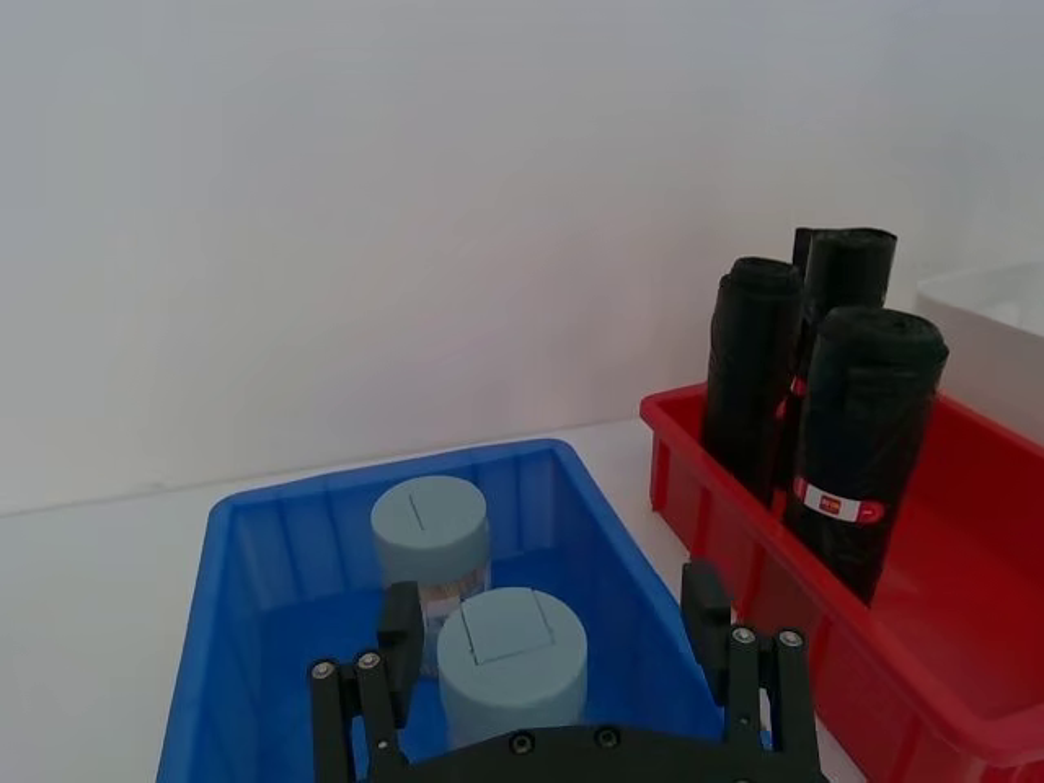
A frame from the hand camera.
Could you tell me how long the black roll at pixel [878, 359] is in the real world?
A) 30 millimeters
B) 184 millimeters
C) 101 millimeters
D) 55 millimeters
C
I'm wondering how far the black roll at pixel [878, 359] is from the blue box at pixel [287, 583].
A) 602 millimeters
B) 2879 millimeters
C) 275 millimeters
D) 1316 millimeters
C
